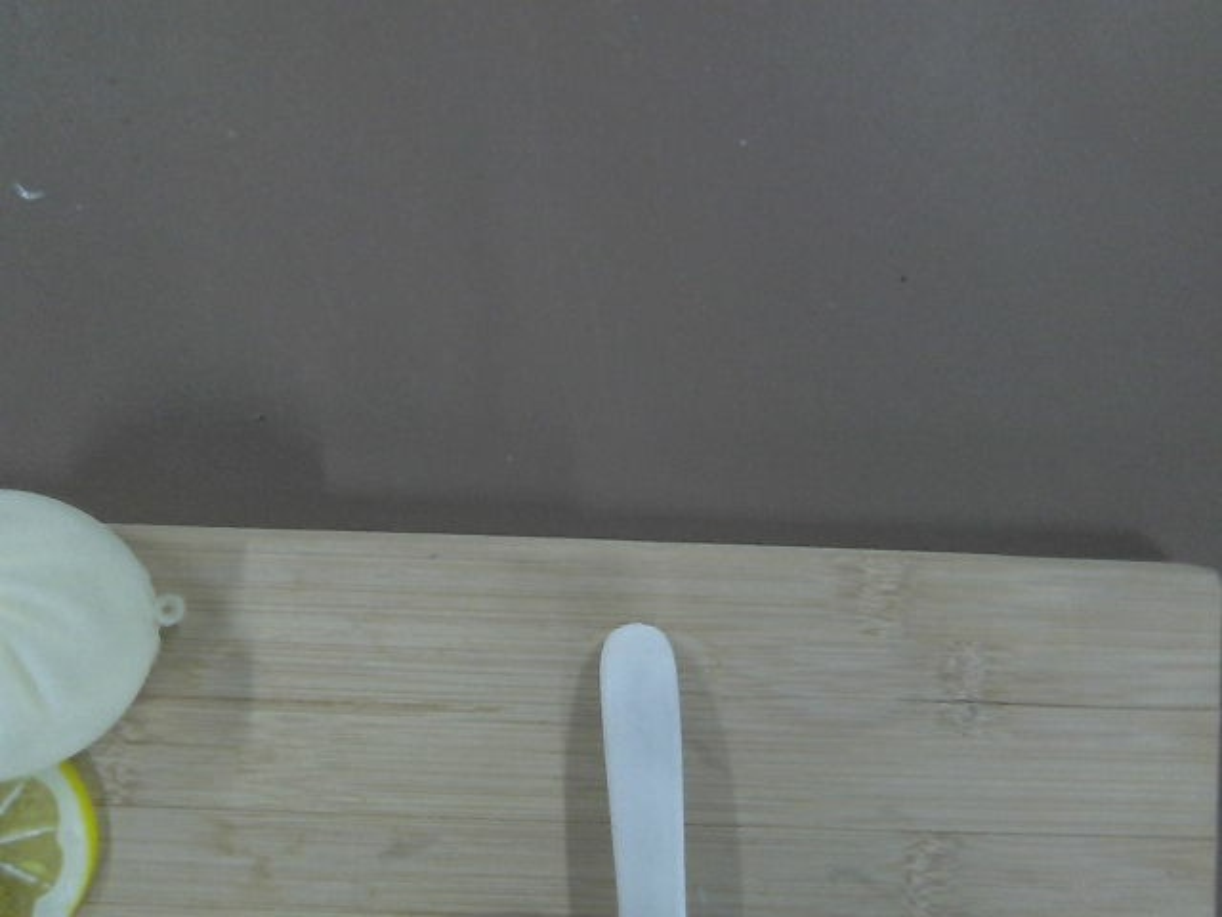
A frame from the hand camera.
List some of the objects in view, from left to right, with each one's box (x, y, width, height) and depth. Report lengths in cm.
yellow lemon slice: [0, 762, 99, 155], 19.7 cm
white bun toy: [0, 489, 183, 292], 17.5 cm
wooden cutting board: [84, 527, 1136, 390], 20.4 cm
white plastic knife: [600, 625, 85, 292], 19.8 cm

